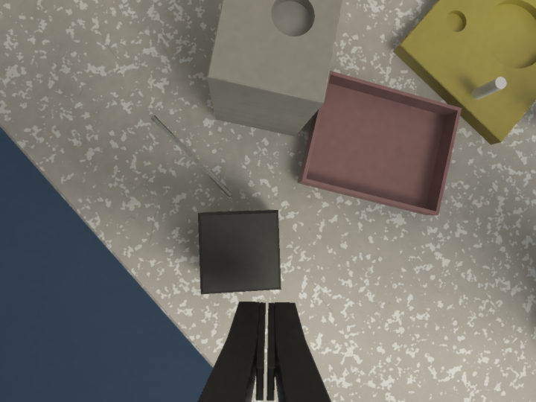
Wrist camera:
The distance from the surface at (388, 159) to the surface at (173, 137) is 13.6 cm.
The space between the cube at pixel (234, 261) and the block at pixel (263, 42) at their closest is 4.8 cm.
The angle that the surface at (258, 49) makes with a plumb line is 90°.
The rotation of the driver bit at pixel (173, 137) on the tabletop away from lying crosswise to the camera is 45°.
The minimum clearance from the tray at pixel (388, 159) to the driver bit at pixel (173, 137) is 4.1 cm.
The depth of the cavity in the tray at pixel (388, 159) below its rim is 1.2 cm.
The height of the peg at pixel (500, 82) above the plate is 2.0 cm.
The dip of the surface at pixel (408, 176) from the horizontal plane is 0°.
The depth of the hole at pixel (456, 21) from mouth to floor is 0.3 cm.
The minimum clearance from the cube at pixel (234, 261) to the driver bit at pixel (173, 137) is 0.8 cm.
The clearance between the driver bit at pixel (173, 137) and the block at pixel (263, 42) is 2.5 cm.
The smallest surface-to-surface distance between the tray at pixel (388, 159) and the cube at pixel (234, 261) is 2.4 cm.
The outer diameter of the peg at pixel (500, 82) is 0.7 cm.
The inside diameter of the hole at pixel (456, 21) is 1.4 cm.
